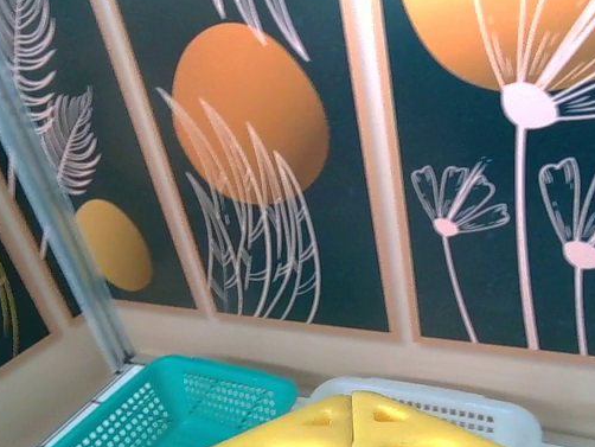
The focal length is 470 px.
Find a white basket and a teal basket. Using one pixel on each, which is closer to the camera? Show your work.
White basket: at (510, 425), depth: about 50.6 cm
Teal basket: at (183, 406), depth: about 71.1 cm
Comparison: 50.6 < 71.1
Closer to the camera: white basket
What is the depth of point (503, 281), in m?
0.552
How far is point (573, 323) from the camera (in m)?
0.540
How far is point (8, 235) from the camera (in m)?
0.761
